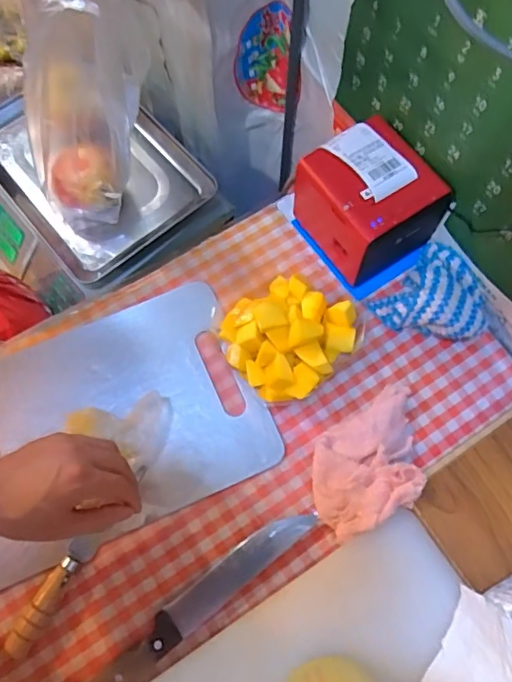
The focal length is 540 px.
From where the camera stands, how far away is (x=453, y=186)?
56.7cm

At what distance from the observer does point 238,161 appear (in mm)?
891

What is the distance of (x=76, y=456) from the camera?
434 millimetres

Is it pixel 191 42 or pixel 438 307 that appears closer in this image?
pixel 438 307

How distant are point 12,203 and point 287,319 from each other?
0.470m

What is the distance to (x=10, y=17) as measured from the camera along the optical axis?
121.4 centimetres

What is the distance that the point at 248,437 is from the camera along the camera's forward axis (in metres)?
0.582

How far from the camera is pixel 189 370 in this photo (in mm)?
611

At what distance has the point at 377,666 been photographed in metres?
0.489

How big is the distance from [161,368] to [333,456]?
215 millimetres

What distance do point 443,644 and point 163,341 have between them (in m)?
0.409

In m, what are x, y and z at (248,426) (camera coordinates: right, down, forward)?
(-0.008, 0.093, 0.587)

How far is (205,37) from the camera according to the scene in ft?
2.125

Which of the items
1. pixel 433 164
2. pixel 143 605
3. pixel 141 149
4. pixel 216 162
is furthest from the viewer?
pixel 216 162

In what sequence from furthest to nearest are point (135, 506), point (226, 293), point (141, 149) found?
point (141, 149)
point (226, 293)
point (135, 506)

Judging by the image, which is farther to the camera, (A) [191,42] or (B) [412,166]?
(A) [191,42]

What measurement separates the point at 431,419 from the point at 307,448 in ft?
0.459

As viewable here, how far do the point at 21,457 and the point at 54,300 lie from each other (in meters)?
0.375

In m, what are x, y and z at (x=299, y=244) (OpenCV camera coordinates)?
(0.053, -0.119, 0.660)

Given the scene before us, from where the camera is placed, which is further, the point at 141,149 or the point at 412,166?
the point at 141,149

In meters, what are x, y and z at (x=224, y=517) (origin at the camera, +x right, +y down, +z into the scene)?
(-0.032, 0.180, 0.551)

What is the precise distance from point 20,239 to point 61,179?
0.553 ft

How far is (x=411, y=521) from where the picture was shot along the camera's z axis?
529 mm
